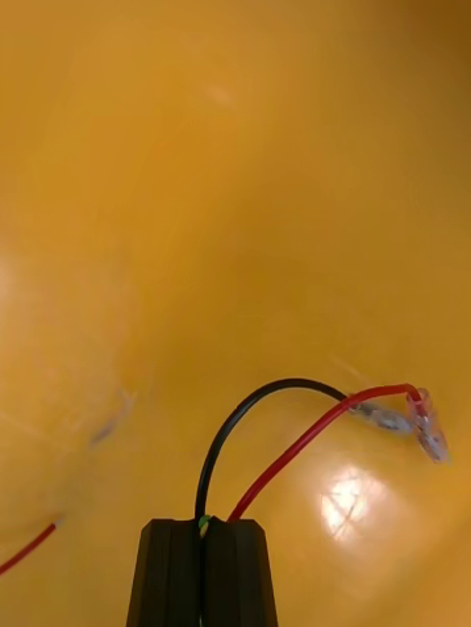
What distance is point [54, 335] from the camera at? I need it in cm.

12.4 cm

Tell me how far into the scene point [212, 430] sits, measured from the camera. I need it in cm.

13.7 cm

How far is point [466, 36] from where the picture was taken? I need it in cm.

11.1 cm

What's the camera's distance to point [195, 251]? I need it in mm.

121 mm

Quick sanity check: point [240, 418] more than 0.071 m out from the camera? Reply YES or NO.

YES

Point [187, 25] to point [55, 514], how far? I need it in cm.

12.7 cm

